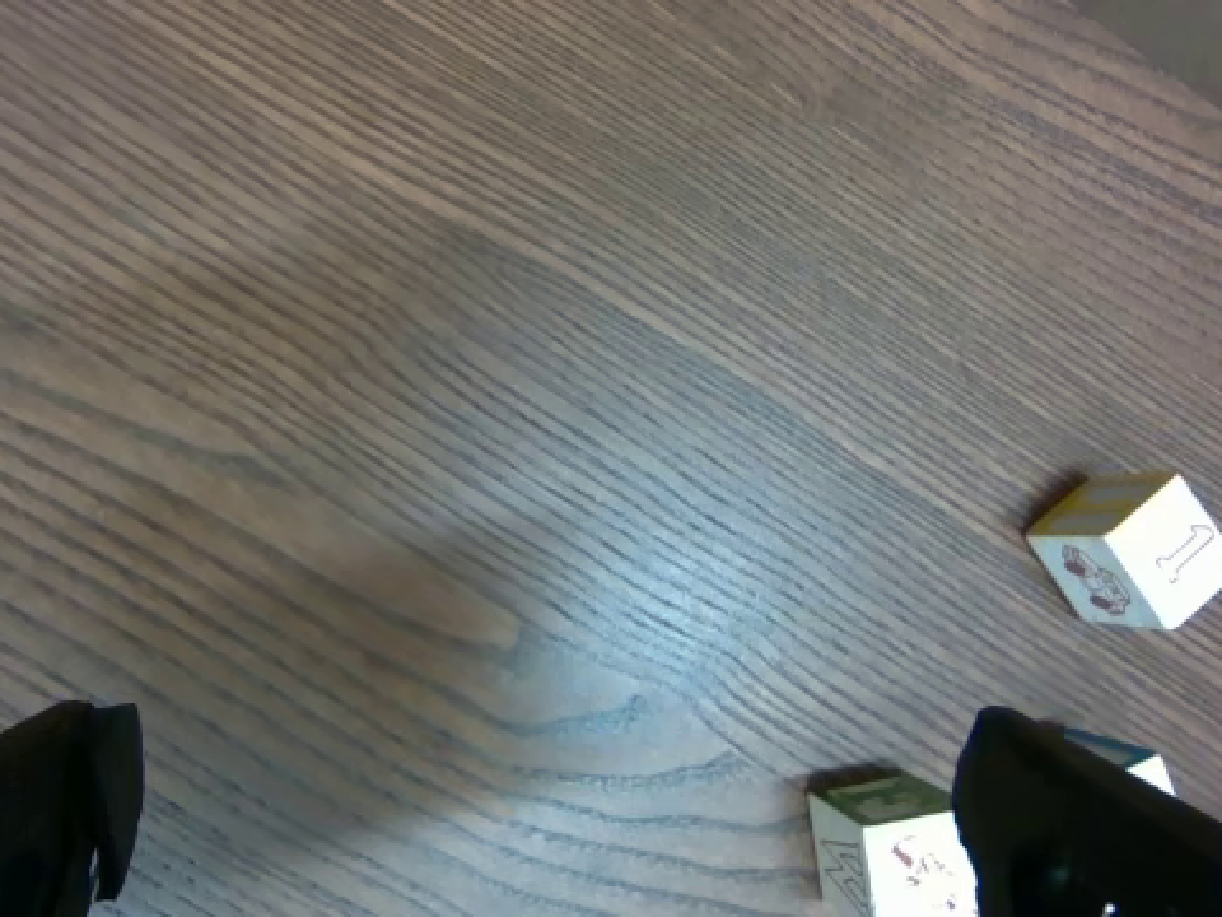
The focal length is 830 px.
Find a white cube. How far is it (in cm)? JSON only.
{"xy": [1129, 543], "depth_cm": 21.3}
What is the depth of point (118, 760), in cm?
9.8
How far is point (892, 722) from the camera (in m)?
0.233
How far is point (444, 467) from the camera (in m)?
0.222
